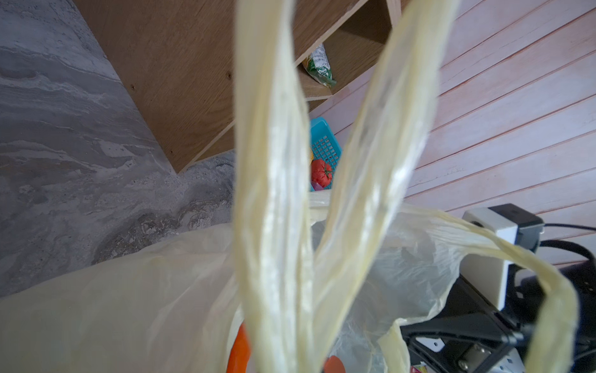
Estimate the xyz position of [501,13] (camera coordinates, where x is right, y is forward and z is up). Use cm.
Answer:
(40.5, 45.3, 32.1)

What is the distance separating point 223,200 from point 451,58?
1.887 feet

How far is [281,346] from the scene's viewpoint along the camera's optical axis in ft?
0.222

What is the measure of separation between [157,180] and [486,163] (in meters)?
0.712

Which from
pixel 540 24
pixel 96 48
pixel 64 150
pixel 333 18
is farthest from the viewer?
pixel 540 24

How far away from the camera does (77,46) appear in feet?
0.893

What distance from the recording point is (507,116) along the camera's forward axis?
50.7cm

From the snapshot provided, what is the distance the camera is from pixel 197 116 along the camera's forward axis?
0.263m

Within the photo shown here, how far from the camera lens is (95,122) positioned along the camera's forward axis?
0.257 metres

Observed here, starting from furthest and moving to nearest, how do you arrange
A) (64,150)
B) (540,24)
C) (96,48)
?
(540,24), (96,48), (64,150)

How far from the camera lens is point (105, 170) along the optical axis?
9.79 inches

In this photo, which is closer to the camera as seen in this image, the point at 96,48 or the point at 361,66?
the point at 96,48

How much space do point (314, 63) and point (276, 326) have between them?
0.376 m

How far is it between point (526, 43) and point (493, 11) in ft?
0.288

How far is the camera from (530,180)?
0.531 meters

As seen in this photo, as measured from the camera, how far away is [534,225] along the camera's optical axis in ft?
0.582

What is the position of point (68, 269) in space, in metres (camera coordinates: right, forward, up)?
(-0.222, 0.196, -0.075)

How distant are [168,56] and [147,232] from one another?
0.659 ft

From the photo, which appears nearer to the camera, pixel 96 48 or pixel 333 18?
pixel 333 18

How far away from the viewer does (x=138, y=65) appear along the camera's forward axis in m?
0.276

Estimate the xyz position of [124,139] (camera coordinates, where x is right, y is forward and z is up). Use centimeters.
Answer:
(-23.1, 27.6, 5.9)

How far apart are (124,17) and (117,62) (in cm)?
6.0

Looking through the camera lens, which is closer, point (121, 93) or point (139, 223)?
point (139, 223)
